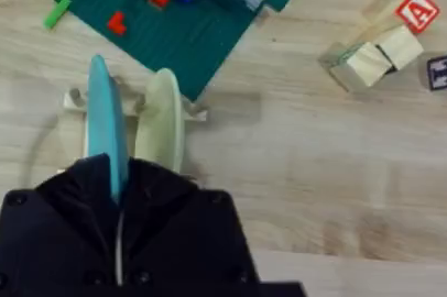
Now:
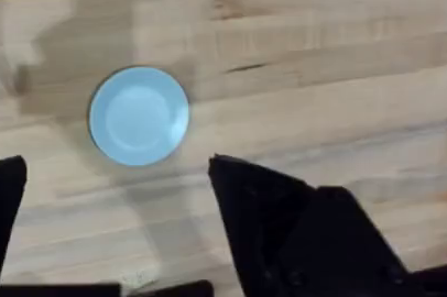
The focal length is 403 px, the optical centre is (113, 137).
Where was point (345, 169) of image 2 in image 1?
out of view
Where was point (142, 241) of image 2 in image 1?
out of view
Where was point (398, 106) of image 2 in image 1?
out of view
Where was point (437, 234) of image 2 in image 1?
out of view
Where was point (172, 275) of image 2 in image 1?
out of view
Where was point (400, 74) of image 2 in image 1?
out of view
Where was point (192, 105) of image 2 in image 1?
out of view
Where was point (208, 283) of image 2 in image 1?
out of view
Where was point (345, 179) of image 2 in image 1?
out of view
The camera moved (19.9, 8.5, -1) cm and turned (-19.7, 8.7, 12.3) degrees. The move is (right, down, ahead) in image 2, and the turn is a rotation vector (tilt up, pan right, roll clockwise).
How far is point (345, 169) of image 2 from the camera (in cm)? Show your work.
In image 1: out of view, so can't triangulate
Estimated depth ≈ 53.5 cm
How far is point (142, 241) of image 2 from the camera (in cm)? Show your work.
In image 1: out of view, so can't triangulate
Estimated depth ≈ 50.3 cm
